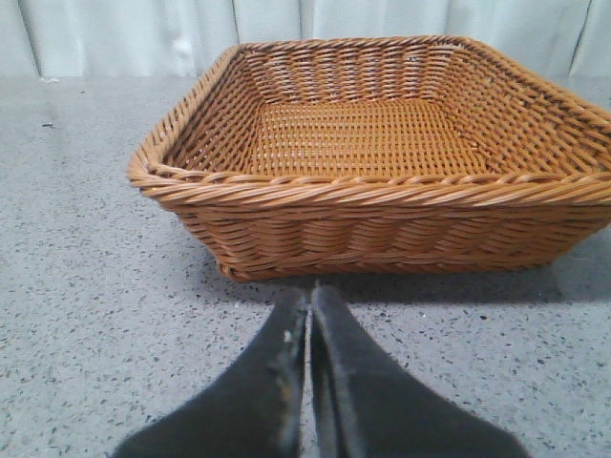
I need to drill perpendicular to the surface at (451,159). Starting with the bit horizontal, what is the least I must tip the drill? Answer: about 88°
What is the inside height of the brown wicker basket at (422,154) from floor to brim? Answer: about 5.6 centimeters
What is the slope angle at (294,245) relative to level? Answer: about 66°
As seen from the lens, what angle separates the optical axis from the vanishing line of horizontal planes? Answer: about 31°
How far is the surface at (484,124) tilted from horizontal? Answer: about 64°
